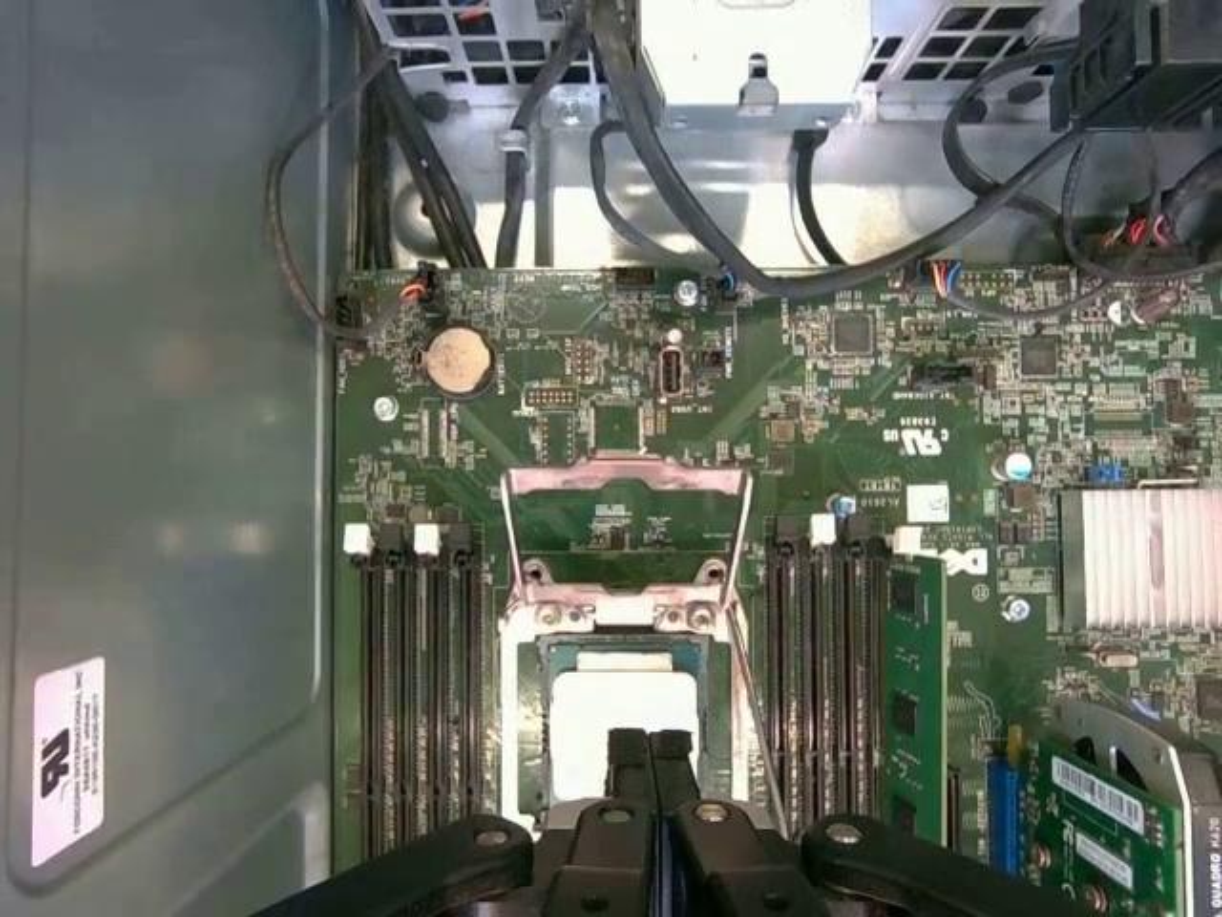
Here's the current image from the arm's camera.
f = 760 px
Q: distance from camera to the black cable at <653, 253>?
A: around 24.9 cm
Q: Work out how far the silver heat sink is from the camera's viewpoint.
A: around 22.3 cm
